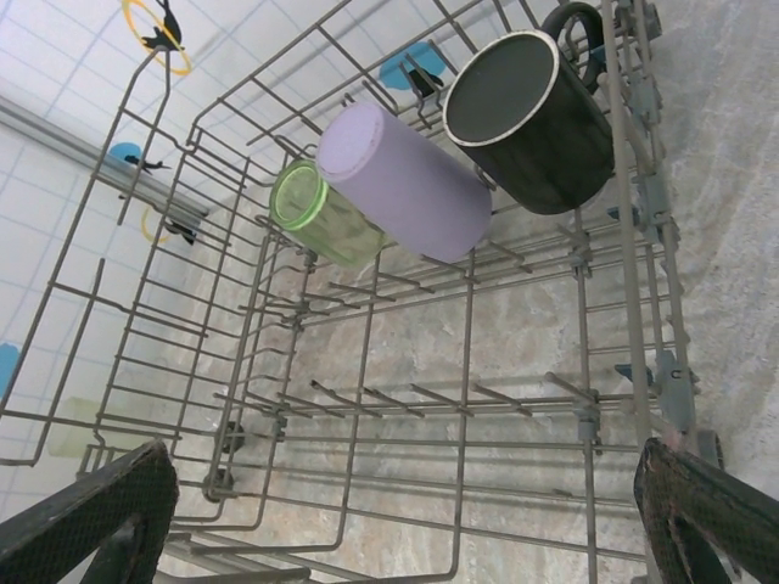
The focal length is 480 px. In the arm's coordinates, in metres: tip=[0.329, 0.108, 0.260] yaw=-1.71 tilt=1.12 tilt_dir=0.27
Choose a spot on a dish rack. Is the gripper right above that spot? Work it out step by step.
Dish rack: pixel (304, 456)
Where the gripper would land: (688, 526)
Gap right in the picture ≈ -0.328 m
Gap up in the picture ≈ 0.076 m
Picture right, in the arm's axes = (cos(yaw), sin(yaw)) = (cos(-1.71), sin(-1.71)) = (-0.139, -0.990)
Picture up, in the arm's axes = (-sin(yaw), cos(yaw)) = (0.990, -0.139)
Move = gap right * picture right + gap up * picture up = -0.328 * (-0.139, -0.990) + 0.076 * (0.990, -0.139) = (0.121, 0.314) m
New position = tip + move = (0.329, 0.108) + (0.121, 0.314) = (0.450, 0.422) m
Length of the move = sqrt(0.121^2 + 0.314^2) = 0.337 m
Lined up (within 0.02 m)? 0.337 >= 0.02, so no
